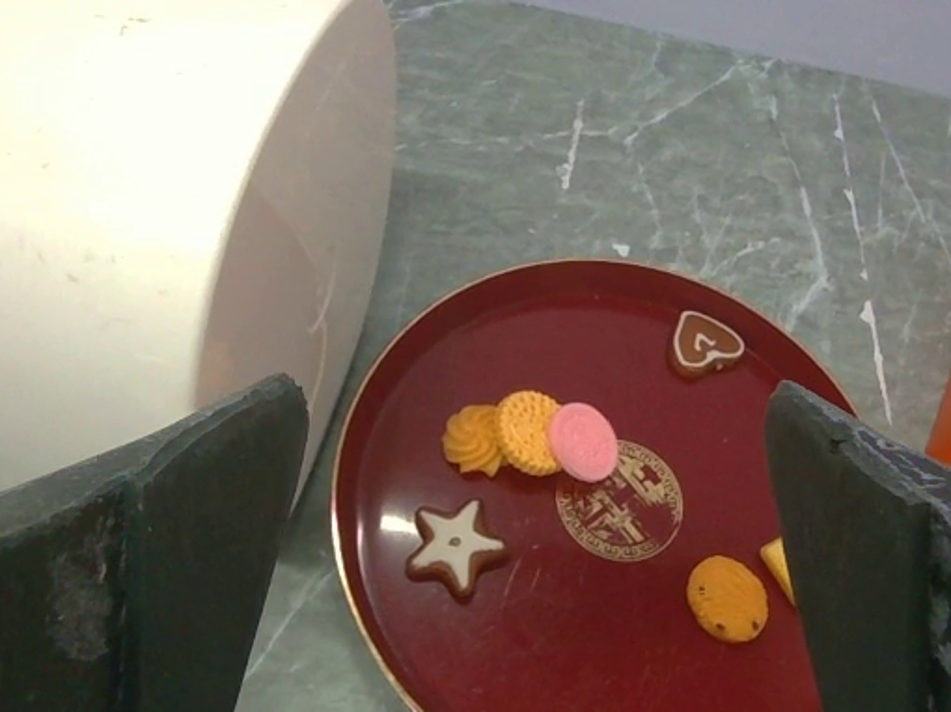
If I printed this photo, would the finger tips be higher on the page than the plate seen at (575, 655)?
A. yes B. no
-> A
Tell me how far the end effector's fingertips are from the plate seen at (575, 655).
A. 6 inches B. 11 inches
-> B
